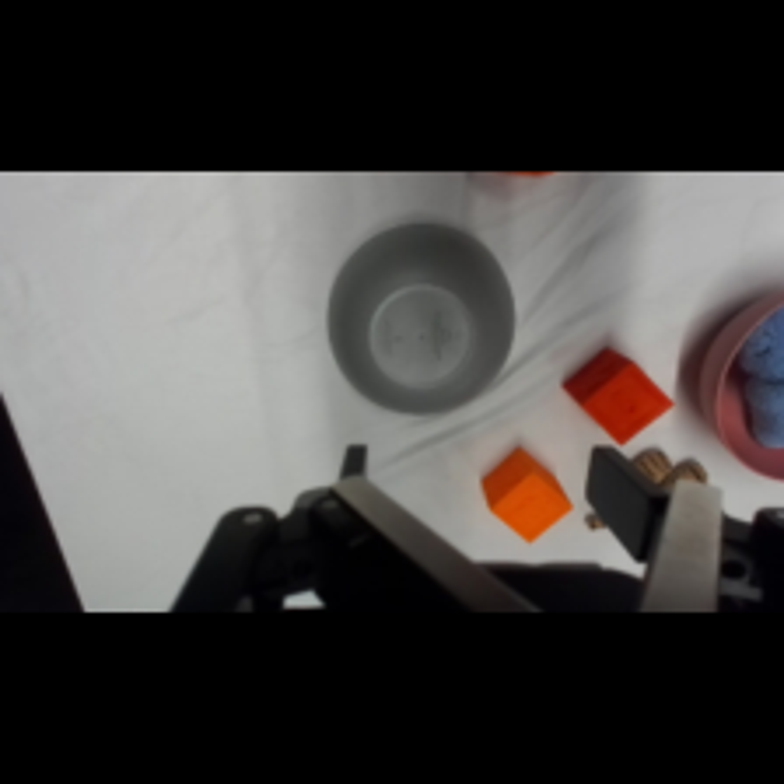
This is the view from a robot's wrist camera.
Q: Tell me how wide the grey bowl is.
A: It measures about 6.1 in.
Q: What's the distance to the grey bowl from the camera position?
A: Approximately 13.3 in.
